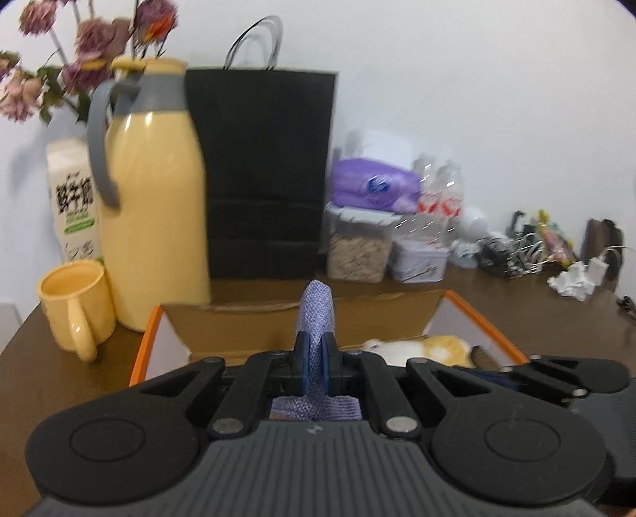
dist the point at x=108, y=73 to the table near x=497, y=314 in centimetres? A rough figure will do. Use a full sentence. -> distance from the point at x=108, y=73 to the table near x=497, y=314 is roughly 68 centimeters
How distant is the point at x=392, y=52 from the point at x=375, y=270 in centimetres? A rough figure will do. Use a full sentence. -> The vector from the point at x=375, y=270 to the point at x=392, y=52 has a length of 42 centimeters.
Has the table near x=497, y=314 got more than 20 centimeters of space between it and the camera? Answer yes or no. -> Yes
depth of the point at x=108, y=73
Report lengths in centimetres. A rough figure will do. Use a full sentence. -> The picture puts the point at x=108, y=73 at a depth of 24 centimeters.
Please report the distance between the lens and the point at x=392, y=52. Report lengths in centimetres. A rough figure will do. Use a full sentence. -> From the viewpoint of this photo, the point at x=392, y=52 is 45 centimeters away.
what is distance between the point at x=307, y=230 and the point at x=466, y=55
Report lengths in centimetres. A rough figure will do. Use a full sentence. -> A straight line from the point at x=307, y=230 to the point at x=466, y=55 would be 53 centimeters long.
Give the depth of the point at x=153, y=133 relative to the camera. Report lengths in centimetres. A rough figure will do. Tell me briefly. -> The point at x=153, y=133 sits 24 centimeters from the camera.
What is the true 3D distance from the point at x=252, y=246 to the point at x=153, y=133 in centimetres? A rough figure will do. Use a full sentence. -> The Euclidean distance from the point at x=252, y=246 to the point at x=153, y=133 measures 24 centimeters.
